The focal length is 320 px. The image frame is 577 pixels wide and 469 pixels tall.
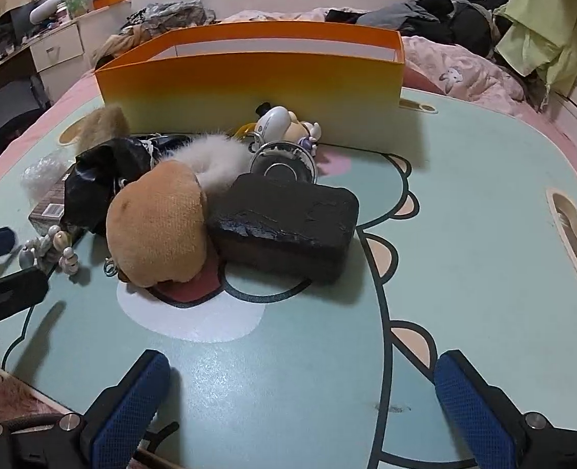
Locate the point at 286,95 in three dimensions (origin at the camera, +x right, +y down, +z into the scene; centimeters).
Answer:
(-0.2, -8.9, 18.8)

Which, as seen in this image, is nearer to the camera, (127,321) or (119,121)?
(127,321)

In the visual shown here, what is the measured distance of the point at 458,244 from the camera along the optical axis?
0.488 feet

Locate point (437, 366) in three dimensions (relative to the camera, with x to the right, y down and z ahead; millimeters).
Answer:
(55, 48, 100)

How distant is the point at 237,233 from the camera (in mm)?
124

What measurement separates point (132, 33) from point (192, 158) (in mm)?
1457

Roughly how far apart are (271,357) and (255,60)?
166 millimetres

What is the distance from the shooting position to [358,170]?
192 millimetres

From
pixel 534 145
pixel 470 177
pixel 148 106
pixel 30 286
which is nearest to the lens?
pixel 30 286

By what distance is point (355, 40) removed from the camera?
251 mm

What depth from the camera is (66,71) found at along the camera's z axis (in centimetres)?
107.8

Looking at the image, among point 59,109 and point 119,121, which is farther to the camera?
point 59,109

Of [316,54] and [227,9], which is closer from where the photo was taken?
[316,54]

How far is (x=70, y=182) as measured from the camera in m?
0.132

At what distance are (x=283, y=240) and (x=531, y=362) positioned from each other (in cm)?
12.3

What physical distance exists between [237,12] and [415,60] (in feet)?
3.446

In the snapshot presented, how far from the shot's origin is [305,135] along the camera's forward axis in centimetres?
18.3

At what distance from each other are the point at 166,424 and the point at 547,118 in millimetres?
1197

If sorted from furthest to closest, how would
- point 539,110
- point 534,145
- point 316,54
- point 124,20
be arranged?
point 124,20, point 539,110, point 534,145, point 316,54

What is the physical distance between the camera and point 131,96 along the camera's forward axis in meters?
0.212

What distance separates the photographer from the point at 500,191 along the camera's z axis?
181 mm

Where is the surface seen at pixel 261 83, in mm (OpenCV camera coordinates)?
(-18, -96, 185)

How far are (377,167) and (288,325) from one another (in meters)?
0.122
